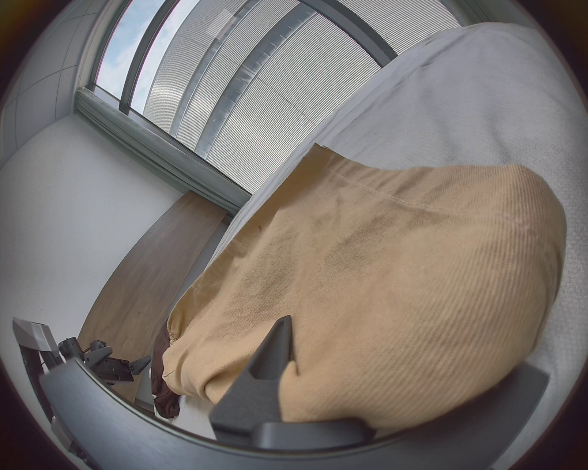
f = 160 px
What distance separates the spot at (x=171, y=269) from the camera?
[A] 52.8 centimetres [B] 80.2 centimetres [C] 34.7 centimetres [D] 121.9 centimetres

B

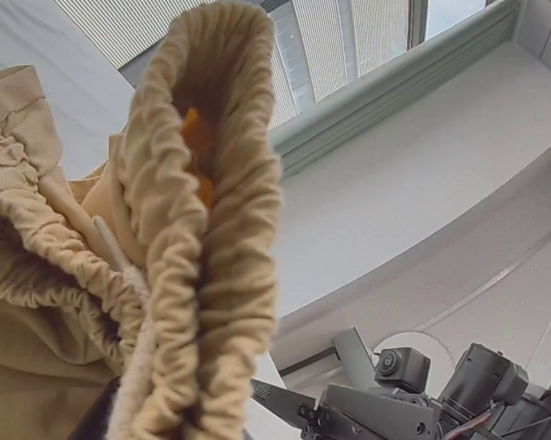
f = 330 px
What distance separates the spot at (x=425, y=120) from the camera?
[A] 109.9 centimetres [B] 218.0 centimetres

B

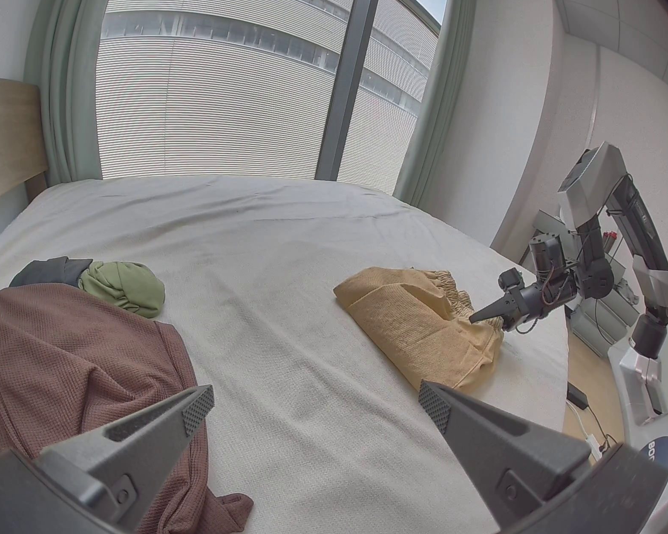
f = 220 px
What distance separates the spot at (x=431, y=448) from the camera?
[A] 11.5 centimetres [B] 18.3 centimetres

B

